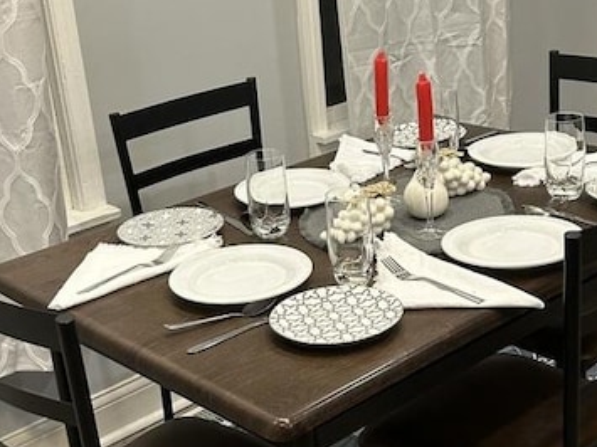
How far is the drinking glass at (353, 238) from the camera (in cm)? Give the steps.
Endpoints: (349, 188), (353, 287)
Real size ≈ 16.4 cm
Size in the image = √((353 − 349)² + (287 − 188)²) = 99 px
Focal length ≈ 1060 px
Distance from the camera = focal length × real size / size in the image = 1060 × 16.4 / 99 = 175.6 cm
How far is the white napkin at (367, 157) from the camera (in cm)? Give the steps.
Endpoints: (338, 140), (411, 159)
Real size ≈ 16.3 cm
Size in the image = √((411 − 338)² + (159 − 140)²) = 75 px
Distance from the camera = focal length × real size / size in the image = 1060 × 16.3 / 75 = 230.4 cm
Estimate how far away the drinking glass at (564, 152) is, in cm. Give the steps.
Endpoints: (566, 113), (563, 203)
Real size ≈ 17.0 cm
Size in the image = √((566 − 563)² + (203 − 113)²) = 90 px
Distance from the camera = focal length × real size / size in the image = 1060 × 17.0 / 90 = 200.2 cm
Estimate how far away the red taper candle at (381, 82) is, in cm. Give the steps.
Endpoints: (380, 50), (382, 120)
Real size ≈ 13.0 cm
Size in the image = √((382 − 380)² + (120 − 50)²) = 70 px
Distance from the camera = focal length × real size / size in the image = 1060 × 13.0 / 70 = 196.9 cm
